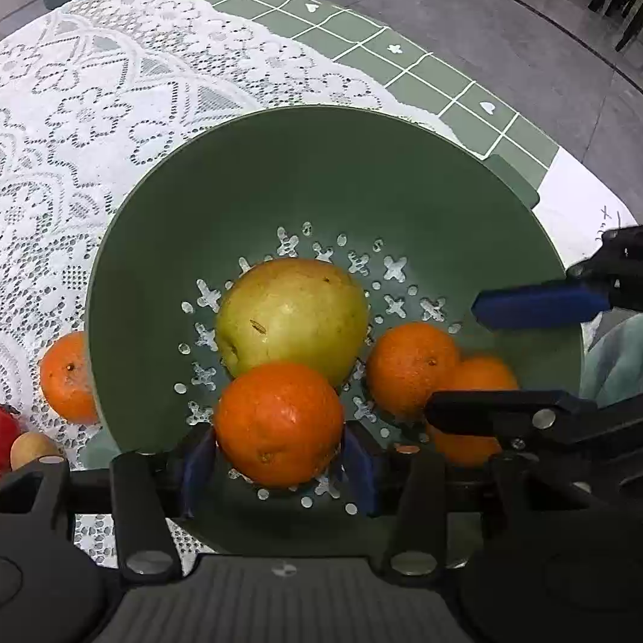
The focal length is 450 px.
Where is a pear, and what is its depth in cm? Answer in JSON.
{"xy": [294, 315], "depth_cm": 17.6}
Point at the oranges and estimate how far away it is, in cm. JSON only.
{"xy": [279, 423], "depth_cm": 13.6}
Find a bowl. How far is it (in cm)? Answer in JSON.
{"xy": [221, 212], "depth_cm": 21.0}
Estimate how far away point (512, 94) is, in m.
0.992
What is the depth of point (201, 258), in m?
0.216
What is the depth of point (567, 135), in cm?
95.8
